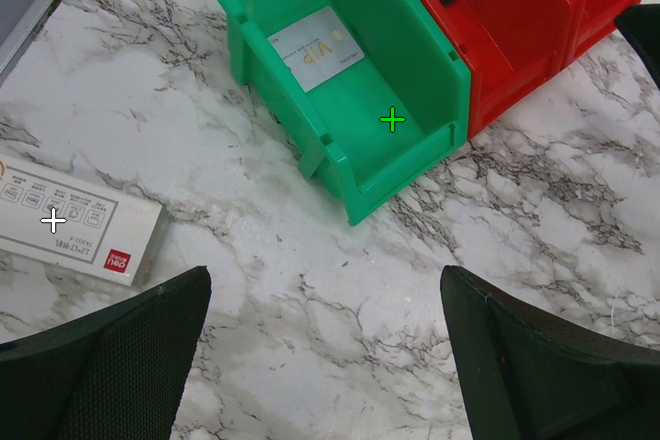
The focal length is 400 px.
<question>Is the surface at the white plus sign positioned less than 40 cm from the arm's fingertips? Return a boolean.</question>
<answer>true</answer>
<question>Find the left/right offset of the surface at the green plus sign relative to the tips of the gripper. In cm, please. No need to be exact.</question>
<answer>About 5 cm right, I think.</answer>
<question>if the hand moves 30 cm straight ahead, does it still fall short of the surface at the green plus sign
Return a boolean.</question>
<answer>false</answer>
